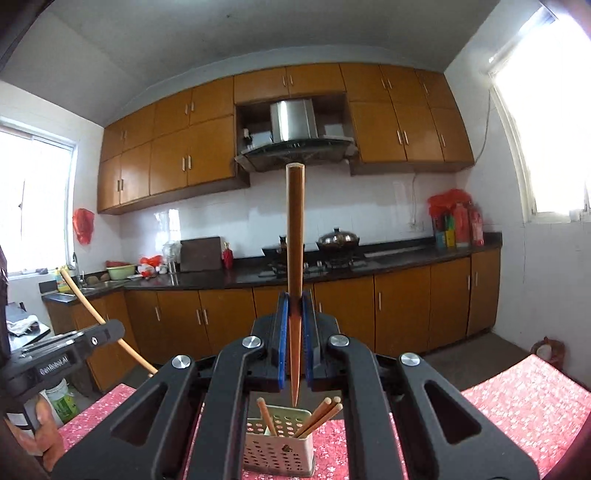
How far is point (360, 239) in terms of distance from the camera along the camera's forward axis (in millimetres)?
1859

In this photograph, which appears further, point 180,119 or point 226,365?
point 180,119

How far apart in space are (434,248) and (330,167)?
111.7 centimetres

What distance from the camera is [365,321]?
4.351 ft

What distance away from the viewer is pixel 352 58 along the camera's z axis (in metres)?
1.486

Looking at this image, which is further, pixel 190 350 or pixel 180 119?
pixel 180 119

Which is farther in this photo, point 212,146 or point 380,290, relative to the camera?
point 212,146

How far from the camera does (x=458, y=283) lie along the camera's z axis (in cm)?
127.5

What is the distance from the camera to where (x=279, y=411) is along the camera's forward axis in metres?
0.270

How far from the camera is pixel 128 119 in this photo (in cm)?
159.4

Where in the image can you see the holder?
(276, 452)

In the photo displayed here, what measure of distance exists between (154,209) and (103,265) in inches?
32.42

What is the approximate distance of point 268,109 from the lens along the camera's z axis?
1.679m

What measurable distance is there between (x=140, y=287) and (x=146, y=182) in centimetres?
87.6

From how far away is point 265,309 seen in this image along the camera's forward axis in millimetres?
1351

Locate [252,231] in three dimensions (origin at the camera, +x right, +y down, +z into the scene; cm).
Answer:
(-36.2, -7.1, 191.4)

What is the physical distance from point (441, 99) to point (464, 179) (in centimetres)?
76.8

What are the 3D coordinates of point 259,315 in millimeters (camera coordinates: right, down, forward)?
(-224, 469, 1355)
